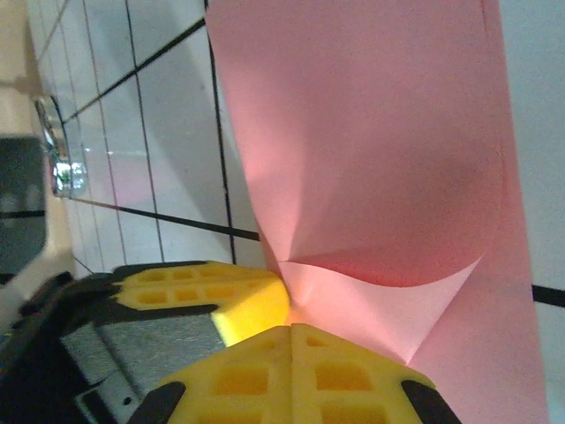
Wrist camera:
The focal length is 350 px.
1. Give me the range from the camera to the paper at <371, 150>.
about 105mm
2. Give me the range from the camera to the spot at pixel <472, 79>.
about 81mm
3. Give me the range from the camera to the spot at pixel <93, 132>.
about 346mm
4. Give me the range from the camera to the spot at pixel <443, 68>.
about 85mm
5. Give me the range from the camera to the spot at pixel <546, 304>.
about 78mm
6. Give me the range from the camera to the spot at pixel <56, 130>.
about 454mm
